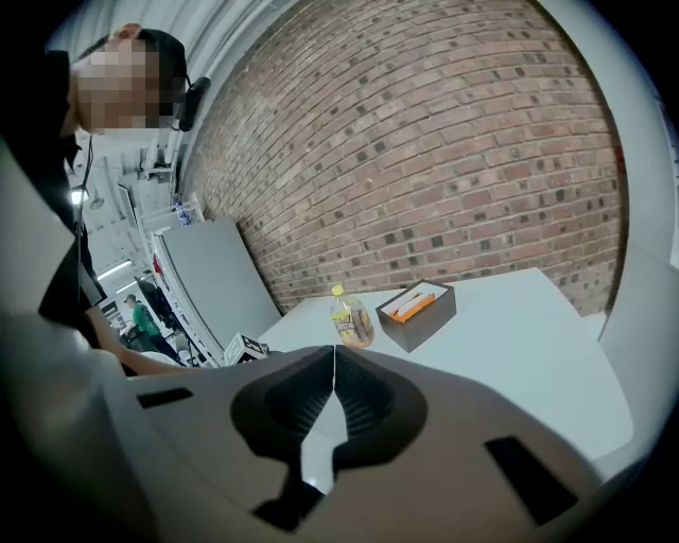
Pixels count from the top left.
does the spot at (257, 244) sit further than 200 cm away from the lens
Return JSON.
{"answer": false}
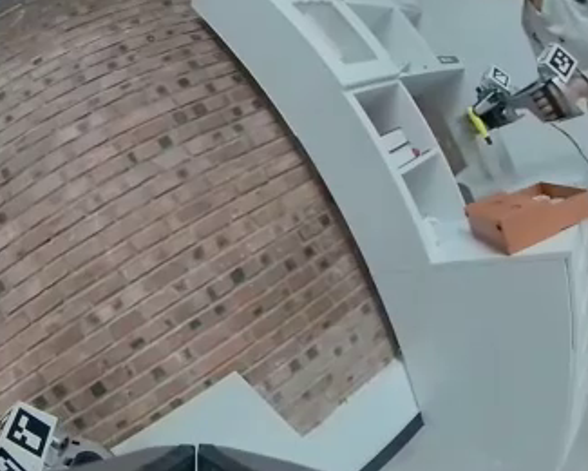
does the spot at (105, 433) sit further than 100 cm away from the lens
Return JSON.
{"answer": false}
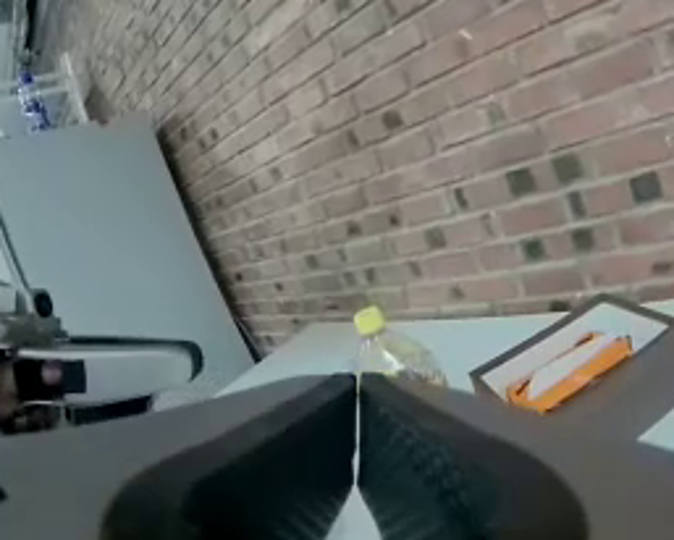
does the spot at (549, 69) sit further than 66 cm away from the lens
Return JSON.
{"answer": false}
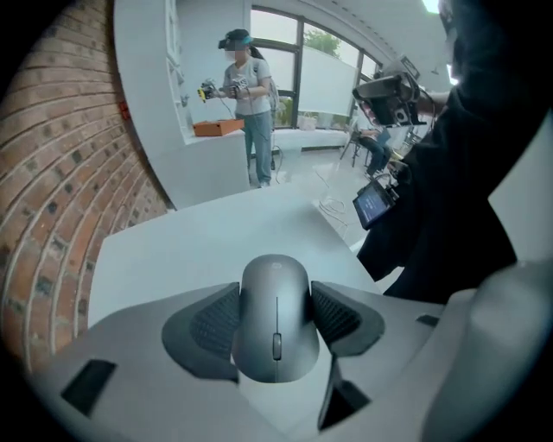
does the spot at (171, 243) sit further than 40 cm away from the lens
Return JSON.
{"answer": false}
